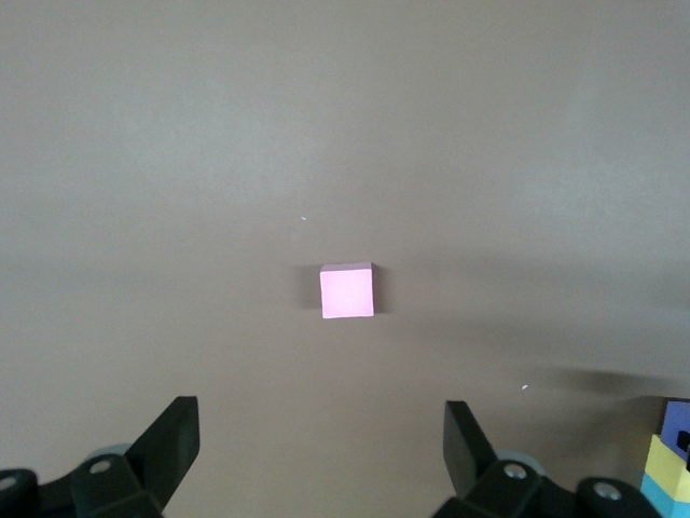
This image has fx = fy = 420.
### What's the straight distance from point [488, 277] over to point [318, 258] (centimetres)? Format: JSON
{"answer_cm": 23.2}

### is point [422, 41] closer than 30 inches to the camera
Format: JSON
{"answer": true}

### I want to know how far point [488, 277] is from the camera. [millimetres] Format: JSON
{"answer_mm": 564}

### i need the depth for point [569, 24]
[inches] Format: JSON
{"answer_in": 20.1}

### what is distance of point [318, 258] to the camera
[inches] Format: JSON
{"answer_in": 22.4}

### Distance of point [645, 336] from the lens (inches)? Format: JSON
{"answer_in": 22.3}

